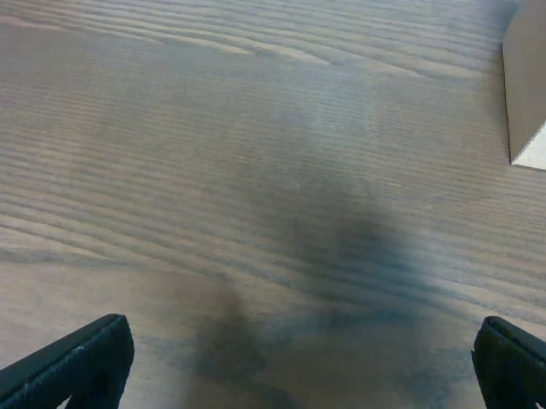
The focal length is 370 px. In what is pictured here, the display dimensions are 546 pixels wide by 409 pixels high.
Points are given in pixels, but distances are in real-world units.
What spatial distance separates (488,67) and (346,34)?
0.11 metres

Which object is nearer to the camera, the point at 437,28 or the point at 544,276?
the point at 544,276

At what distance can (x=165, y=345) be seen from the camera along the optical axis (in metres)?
0.18

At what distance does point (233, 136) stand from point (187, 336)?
128 mm

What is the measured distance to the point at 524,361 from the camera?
0.07 m

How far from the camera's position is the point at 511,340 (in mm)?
77

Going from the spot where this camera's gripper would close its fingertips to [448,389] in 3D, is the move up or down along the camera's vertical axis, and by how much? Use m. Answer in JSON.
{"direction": "down", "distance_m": 0.051}

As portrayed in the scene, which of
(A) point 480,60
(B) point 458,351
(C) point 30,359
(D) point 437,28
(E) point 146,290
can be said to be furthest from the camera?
(D) point 437,28

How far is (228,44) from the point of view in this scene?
11.71 inches

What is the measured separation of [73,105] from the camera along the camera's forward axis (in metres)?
0.27

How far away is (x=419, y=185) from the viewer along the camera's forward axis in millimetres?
220

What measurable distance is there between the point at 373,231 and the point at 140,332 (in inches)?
5.20

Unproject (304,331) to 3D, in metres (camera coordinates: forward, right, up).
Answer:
(0.180, 0.016, -0.062)

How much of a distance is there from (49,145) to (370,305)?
0.22m

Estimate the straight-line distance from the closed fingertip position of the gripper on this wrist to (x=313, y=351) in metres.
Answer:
0.09

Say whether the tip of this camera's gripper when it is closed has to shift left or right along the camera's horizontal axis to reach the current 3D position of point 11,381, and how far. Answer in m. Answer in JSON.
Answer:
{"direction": "left", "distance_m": 0.050}

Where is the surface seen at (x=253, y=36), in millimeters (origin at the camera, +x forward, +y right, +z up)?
(302, -16, 136)

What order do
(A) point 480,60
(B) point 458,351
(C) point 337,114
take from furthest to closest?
(A) point 480,60 → (C) point 337,114 → (B) point 458,351

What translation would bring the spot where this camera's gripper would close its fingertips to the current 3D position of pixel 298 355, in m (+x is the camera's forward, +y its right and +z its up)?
(0.080, 0.006, -0.038)

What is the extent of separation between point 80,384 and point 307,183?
16.5 centimetres

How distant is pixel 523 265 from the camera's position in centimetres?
19.0

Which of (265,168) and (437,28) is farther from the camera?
(437,28)

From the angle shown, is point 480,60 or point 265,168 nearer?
point 265,168

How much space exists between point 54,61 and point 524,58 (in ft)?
1.11

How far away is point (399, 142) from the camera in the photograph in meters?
0.24

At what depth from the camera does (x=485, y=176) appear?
221 mm

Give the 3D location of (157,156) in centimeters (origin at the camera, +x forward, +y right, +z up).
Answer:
(24.1, -7.3, 3.1)
